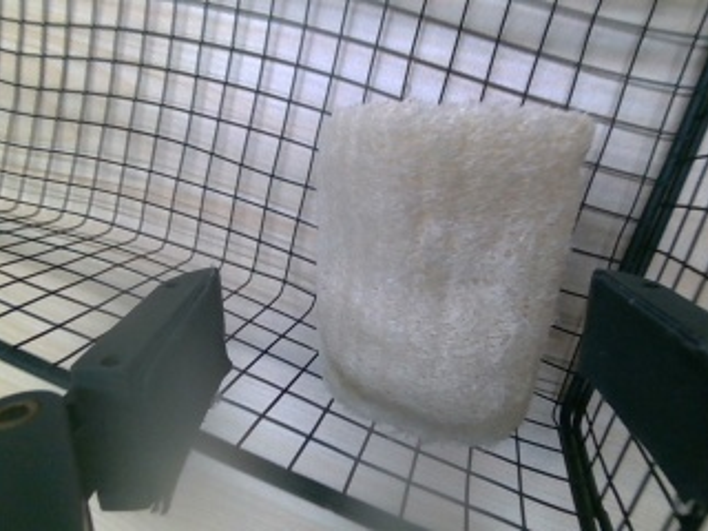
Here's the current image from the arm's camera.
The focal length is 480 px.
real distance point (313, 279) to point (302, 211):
26 millimetres.
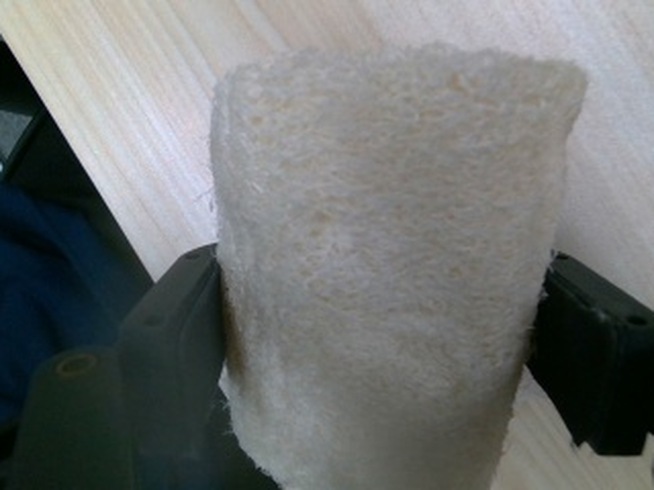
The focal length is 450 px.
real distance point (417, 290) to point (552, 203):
24 millimetres.
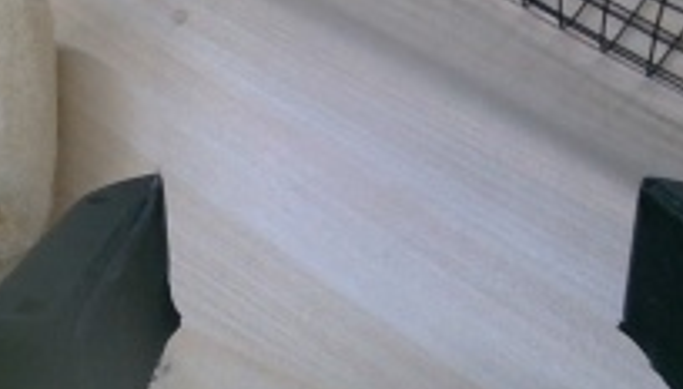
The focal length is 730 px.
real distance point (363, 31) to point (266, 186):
53 millimetres.
